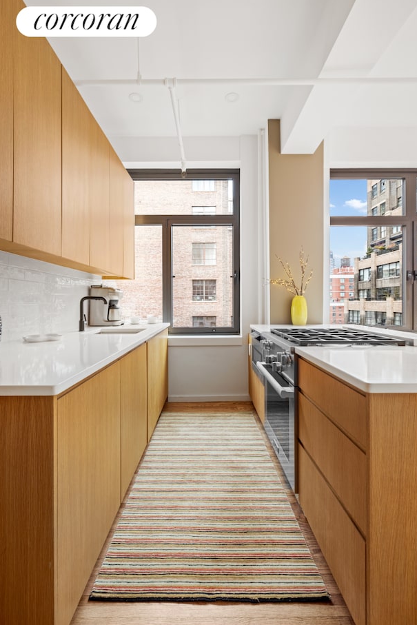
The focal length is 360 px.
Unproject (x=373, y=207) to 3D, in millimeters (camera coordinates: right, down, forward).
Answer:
(1789, -1140, 3864)

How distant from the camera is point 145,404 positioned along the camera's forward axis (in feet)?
8.08

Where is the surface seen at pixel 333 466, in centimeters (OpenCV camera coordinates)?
(46, 57, 133)

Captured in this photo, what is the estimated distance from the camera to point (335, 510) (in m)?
1.31

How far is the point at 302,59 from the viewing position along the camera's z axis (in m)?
2.54

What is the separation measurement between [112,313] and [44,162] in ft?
5.91

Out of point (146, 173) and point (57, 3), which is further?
point (146, 173)

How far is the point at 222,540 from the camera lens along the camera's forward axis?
5.44 ft

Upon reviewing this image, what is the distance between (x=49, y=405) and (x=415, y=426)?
1.04 m

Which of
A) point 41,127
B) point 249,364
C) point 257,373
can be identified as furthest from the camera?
point 249,364

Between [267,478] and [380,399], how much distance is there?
1435 mm

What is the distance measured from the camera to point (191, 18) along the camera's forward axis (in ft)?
7.06

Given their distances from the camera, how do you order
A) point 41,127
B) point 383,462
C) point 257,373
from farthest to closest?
point 257,373
point 41,127
point 383,462

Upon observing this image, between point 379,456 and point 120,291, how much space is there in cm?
271

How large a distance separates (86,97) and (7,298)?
2.11m

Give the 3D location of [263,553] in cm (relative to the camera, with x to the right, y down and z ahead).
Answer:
(24, 105, 157)

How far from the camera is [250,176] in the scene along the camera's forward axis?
3846mm

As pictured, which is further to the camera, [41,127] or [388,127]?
[388,127]

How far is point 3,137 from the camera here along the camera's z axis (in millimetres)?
1235

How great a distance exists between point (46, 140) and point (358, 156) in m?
3.22

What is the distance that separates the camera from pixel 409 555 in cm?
104

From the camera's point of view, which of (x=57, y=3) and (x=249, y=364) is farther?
(x=249, y=364)

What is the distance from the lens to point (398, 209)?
3851 millimetres
